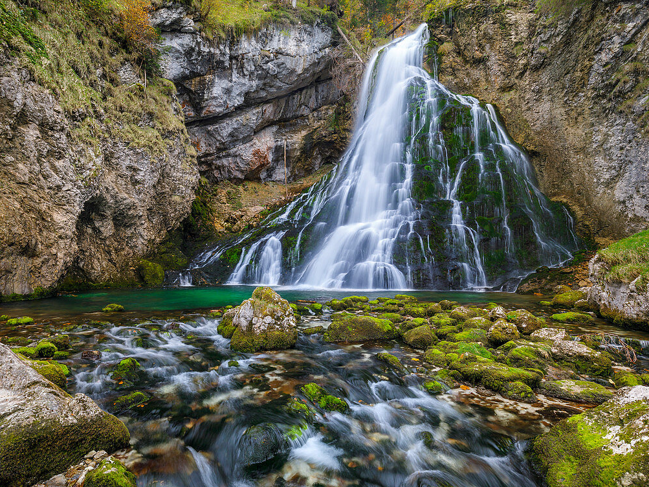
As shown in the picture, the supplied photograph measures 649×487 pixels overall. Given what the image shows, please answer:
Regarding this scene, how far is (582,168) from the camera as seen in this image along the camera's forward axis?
15.7 metres

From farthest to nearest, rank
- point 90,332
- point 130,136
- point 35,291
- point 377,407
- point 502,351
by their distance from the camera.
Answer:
point 130,136 > point 35,291 > point 90,332 > point 502,351 > point 377,407

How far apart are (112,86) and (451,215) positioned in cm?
1587

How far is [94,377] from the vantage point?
4.24 meters

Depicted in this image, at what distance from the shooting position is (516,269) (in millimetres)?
13377

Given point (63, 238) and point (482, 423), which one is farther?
point (63, 238)

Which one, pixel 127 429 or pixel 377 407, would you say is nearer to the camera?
pixel 127 429

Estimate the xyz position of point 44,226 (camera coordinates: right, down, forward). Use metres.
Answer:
(-8.87, -0.54, 9.72)

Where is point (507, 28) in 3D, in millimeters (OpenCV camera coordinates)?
(11304, -13263, 19741)

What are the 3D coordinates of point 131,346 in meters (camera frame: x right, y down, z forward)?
(-3.51, 1.87, 5.59)

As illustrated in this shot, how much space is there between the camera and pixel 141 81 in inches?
580

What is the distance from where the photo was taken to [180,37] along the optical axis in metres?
17.5

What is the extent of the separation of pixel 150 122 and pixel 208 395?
14382 millimetres

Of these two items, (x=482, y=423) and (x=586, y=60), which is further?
(x=586, y=60)

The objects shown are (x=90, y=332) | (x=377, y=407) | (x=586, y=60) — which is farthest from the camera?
(x=586, y=60)

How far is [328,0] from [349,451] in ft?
93.1

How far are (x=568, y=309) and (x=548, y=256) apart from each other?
19.9ft

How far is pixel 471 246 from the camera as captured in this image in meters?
13.8

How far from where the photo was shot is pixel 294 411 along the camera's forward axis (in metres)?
3.71

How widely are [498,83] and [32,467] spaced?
25311mm

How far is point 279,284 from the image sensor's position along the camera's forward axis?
15234 mm

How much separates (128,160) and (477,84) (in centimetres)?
2168

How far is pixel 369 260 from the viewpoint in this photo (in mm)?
14310
